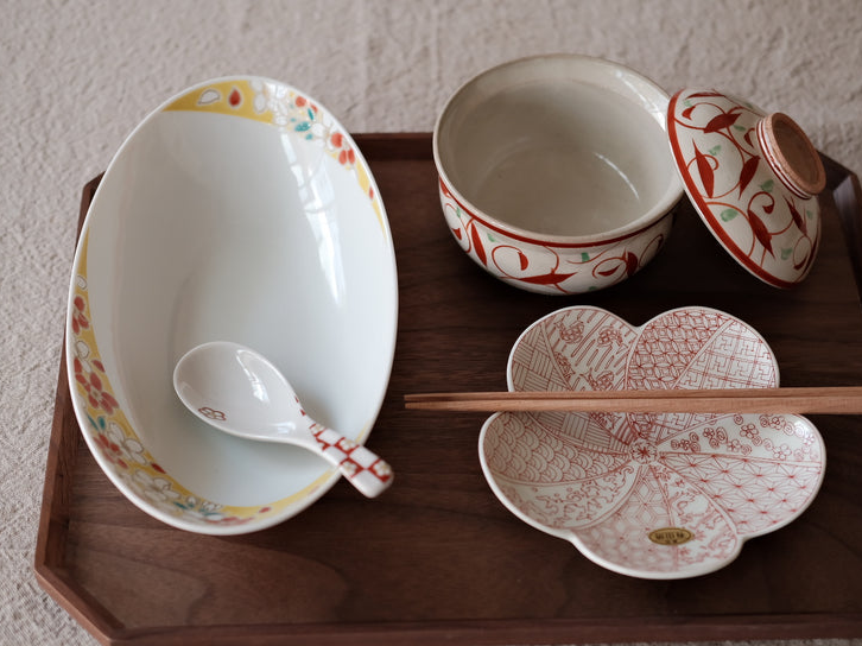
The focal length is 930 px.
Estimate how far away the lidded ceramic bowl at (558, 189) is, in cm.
67.9
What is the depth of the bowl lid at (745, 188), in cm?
58.0
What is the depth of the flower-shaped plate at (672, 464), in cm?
57.5
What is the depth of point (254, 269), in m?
0.637
